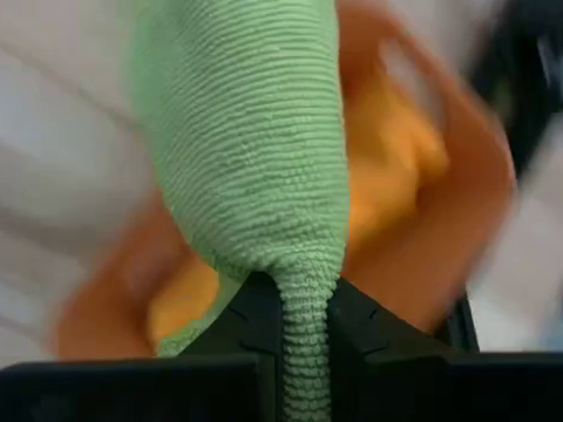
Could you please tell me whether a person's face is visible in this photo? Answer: No, there is no person's face visible in the photo.
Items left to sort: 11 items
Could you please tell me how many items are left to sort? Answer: There are 11 items left to sort.
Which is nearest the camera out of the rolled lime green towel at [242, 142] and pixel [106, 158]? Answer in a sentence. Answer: The rolled lime green towel at [242, 142] is closest.
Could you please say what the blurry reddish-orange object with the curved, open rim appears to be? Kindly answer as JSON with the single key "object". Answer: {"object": "basket or similar open container"}
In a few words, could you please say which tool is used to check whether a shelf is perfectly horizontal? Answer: A spirit level
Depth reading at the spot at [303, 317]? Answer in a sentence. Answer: That's 77 millimetres.
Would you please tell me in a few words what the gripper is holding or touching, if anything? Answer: A light green ribbed cloth
